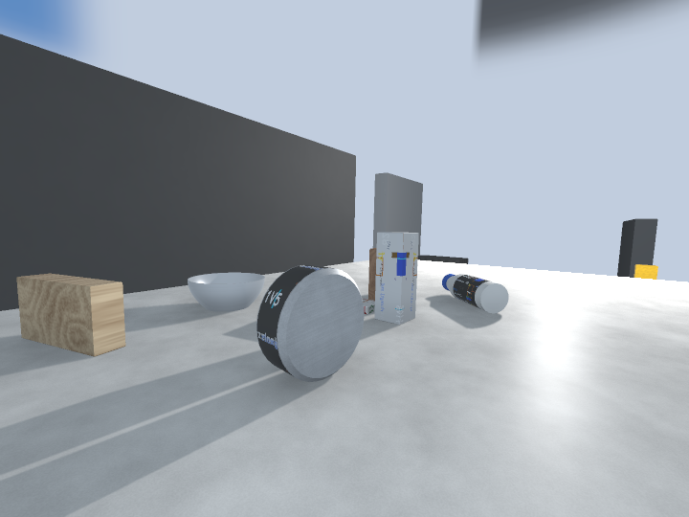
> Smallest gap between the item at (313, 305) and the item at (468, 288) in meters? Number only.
0.240
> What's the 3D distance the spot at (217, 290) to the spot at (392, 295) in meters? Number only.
0.218
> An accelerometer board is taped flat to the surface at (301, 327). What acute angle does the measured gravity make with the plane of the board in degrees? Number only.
0
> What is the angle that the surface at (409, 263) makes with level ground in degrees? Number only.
90
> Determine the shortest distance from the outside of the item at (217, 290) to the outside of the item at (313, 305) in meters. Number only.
0.173
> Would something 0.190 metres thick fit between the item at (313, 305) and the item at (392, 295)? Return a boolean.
False
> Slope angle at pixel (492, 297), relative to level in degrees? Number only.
90
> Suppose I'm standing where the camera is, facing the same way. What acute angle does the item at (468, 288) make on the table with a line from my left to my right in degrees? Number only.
81
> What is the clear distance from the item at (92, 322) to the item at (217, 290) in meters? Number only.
0.107
